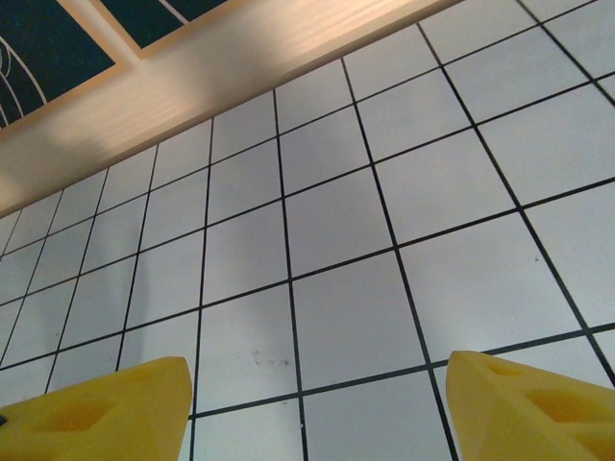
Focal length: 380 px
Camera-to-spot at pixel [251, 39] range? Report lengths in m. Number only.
0.497
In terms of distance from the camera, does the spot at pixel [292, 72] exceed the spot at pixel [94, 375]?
yep
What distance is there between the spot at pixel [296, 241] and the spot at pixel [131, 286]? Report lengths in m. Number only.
0.211
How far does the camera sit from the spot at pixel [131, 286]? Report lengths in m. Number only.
0.436
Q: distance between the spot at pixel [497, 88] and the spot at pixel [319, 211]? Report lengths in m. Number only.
0.209
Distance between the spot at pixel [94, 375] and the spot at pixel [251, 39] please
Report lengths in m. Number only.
0.442
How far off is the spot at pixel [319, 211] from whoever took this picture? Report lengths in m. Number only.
0.377
